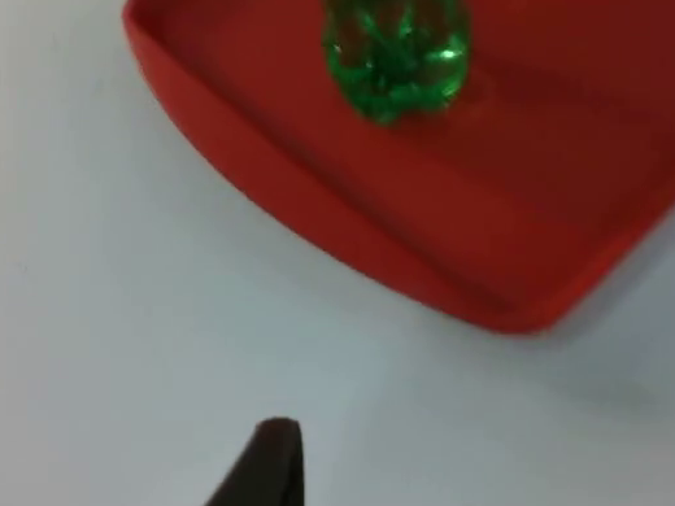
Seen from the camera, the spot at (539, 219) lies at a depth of 31.3 cm.
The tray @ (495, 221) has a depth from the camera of 31.6 cm.
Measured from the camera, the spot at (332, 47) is 32.1 cm away.
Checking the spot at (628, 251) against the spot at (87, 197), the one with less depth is the spot at (628, 251).
